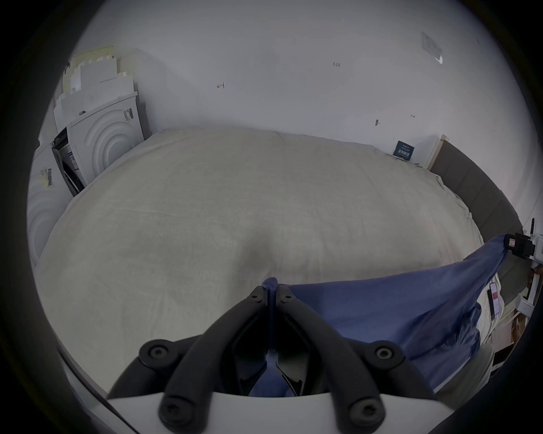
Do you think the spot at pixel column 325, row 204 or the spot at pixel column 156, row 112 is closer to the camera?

The spot at pixel column 325, row 204

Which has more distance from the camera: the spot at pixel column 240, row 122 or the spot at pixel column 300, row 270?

The spot at pixel column 240, row 122

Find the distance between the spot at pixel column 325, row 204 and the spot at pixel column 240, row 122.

0.809 m

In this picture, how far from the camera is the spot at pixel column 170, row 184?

0.404 m

